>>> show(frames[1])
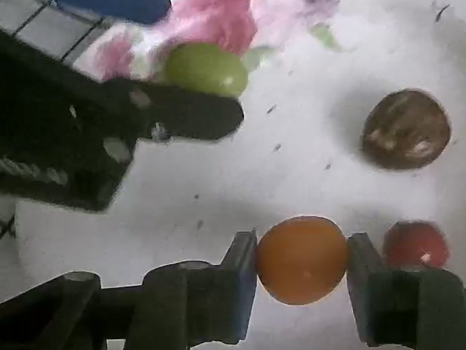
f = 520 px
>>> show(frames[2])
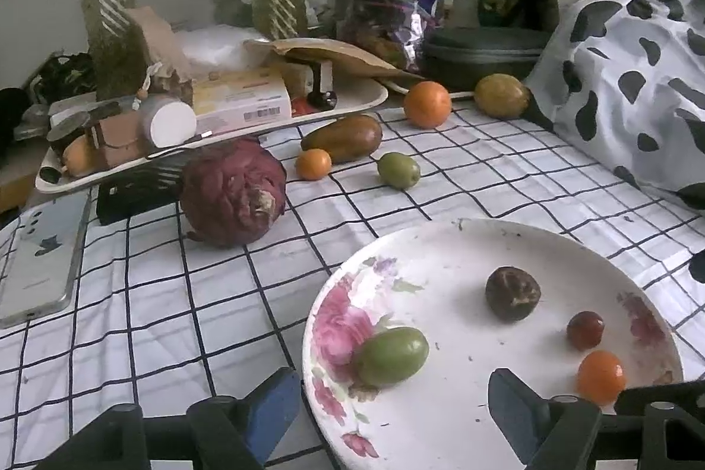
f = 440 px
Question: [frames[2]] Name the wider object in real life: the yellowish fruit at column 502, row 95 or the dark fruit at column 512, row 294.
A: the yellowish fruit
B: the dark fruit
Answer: A: the yellowish fruit

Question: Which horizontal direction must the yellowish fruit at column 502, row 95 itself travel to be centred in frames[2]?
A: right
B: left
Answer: B: left

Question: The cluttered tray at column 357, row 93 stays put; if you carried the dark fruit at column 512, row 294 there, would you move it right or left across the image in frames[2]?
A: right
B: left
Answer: B: left

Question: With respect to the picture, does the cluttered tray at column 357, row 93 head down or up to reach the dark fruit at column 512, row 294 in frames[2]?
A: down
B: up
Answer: A: down

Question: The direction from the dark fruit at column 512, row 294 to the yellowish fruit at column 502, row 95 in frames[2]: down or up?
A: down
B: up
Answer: B: up

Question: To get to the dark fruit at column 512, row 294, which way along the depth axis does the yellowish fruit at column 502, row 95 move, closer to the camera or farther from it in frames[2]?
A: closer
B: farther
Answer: A: closer

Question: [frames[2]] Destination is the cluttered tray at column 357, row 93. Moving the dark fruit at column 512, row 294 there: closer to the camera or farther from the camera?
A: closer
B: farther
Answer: B: farther

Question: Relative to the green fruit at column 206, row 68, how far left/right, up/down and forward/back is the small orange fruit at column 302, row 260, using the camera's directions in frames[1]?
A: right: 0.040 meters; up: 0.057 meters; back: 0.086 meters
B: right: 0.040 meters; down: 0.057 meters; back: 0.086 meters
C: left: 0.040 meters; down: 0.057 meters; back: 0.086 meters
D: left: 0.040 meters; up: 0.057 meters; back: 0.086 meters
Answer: B: right: 0.040 meters; down: 0.057 meters; back: 0.086 meters

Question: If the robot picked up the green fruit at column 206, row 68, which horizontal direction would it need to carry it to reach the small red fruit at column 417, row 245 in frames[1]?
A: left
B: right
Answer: B: right

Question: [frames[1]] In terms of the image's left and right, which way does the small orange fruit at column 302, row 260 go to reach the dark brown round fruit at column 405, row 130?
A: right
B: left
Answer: A: right

